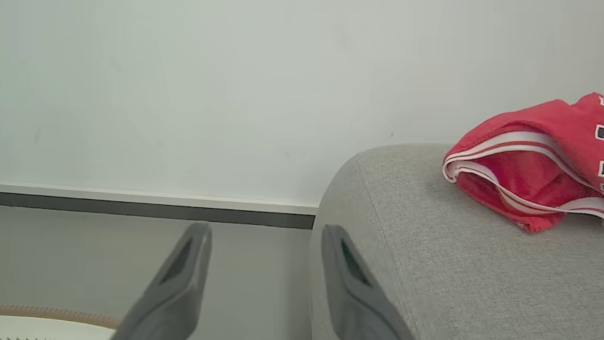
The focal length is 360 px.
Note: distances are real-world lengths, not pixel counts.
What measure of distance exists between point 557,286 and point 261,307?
1.625 feet

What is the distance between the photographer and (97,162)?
0.783 metres

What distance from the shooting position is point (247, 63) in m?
0.699

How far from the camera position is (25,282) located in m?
0.630

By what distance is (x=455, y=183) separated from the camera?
0.398 m

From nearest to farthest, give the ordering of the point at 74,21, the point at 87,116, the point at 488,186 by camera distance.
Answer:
the point at 488,186, the point at 74,21, the point at 87,116

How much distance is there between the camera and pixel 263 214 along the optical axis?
84.6 centimetres

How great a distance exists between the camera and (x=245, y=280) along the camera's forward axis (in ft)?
2.319

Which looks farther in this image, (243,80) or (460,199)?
(243,80)

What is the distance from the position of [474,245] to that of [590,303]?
86 mm

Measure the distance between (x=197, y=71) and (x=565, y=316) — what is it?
0.661 m

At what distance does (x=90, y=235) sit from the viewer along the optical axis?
30.23 inches

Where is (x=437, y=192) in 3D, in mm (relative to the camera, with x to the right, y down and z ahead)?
(141, 24, 389)

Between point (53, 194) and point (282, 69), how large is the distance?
2.000ft

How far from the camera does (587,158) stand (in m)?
0.298

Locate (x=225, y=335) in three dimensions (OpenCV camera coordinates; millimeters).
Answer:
(-132, 284, 589)

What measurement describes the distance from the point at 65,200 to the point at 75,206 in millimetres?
27

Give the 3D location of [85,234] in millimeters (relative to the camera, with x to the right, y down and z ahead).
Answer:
(-494, 145, 770)

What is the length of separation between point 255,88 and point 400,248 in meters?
0.484

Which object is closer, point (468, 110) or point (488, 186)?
point (488, 186)

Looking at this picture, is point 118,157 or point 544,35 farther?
point 118,157

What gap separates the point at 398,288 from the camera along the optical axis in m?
0.300

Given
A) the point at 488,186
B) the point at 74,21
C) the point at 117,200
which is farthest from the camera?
the point at 117,200
